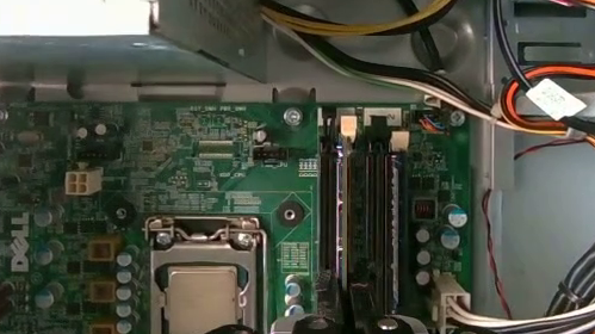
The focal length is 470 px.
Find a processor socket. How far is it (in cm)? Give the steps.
Pixel: (204, 303)
Edge pixels: (152, 286), (267, 279)
Span in pixels = √((267 - 152)² + (286 - 279)²) = 115 px
Actual span ≈ 5.0 cm
Depth = focal length · actual span / span in pixels = 470 · 5.0 / 115 = 20.4 cm
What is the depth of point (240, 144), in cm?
21.0
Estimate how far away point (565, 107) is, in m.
0.139
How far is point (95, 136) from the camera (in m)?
0.210
